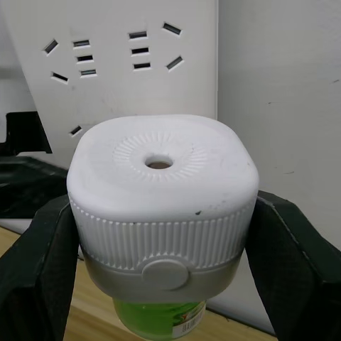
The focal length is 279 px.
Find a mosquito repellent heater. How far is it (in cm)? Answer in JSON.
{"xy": [161, 188], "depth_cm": 7.2}
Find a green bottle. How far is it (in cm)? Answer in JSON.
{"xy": [160, 312], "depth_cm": 9.7}
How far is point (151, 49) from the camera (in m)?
0.107
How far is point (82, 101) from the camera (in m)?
0.125
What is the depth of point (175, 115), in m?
0.107
